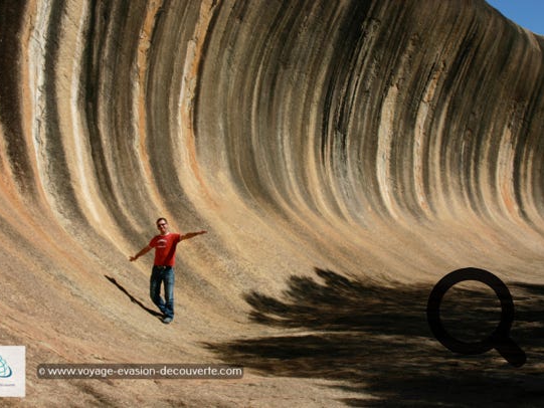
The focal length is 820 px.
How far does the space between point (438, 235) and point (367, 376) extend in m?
15.4

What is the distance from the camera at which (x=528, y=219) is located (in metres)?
28.3

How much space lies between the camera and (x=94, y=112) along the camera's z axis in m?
12.6

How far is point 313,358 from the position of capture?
311 inches

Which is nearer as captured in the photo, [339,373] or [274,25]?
[339,373]

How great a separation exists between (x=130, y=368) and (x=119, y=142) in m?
7.32

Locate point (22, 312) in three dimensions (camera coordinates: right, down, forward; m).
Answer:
(-2.08, 0.90, 6.83)

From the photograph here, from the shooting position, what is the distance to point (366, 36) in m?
21.0

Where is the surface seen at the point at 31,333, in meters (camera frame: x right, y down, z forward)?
(-1.77, 0.95, 6.01)

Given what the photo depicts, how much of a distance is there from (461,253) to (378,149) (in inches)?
140

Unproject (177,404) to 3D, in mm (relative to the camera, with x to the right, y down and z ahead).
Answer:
(-616, 1308, 5343)

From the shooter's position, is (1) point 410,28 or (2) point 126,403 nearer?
(2) point 126,403

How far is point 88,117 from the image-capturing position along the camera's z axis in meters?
12.5

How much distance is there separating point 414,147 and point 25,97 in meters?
14.6

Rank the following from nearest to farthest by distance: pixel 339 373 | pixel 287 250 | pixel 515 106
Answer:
pixel 339 373 < pixel 287 250 < pixel 515 106

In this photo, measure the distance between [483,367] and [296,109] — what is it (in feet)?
41.0

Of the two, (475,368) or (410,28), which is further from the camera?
(410,28)

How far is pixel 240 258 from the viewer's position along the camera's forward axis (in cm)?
1275

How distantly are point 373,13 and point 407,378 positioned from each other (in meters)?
15.5

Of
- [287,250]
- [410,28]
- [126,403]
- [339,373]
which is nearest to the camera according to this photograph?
[126,403]

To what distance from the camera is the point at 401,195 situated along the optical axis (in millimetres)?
22709

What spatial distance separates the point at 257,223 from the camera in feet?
47.9

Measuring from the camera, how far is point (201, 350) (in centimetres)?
819
